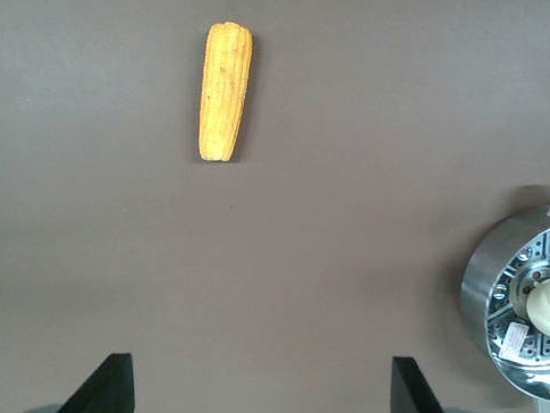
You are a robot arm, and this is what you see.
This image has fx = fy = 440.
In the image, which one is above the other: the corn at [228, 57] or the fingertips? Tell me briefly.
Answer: In the image, the corn at [228, 57] is above the fingertips.
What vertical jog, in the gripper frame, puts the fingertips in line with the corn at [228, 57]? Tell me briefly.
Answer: 18.7 cm up relative to the gripper axis.
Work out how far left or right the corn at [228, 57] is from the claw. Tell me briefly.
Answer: My estimate is 6.0 cm left.
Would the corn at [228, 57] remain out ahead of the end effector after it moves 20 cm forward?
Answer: yes
